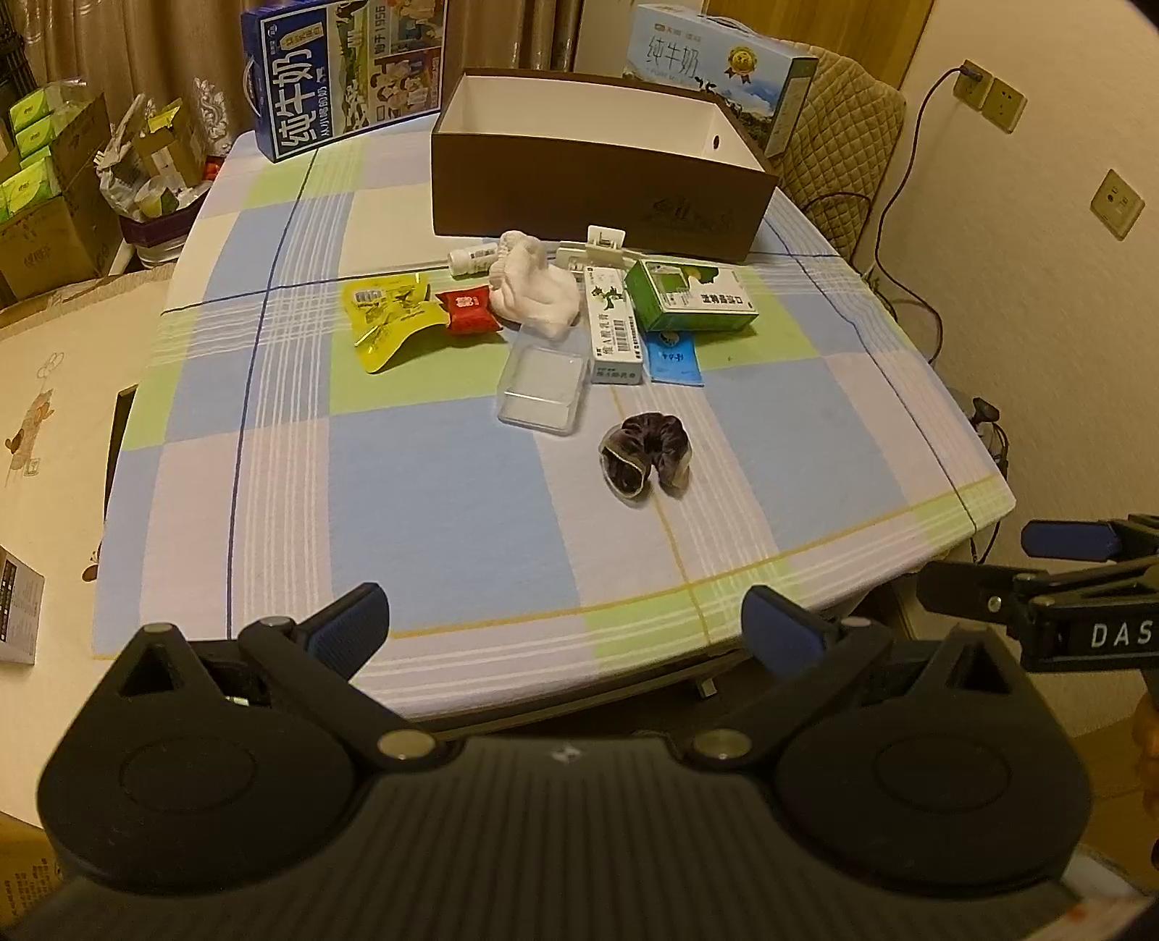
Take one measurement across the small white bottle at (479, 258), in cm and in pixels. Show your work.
Physical size ≈ 4.8 cm
Edge pixels: (448, 265), (498, 254)
Apparent size = √((498 − 448)² + (265 − 254)²) = 51 px
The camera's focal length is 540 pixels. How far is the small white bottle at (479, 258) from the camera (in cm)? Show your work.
Depth = focal length × physical size ÷ apparent size = 540 × 4.8 ÷ 51 = 50.8 cm
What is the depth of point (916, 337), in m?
0.97
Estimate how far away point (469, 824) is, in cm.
4.6
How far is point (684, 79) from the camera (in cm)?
67.5
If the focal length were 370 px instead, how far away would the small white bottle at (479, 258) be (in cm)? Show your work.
Depth = focal length × physical size ÷ apparent size = 370 × 4.8 ÷ 51 = 34.8 cm
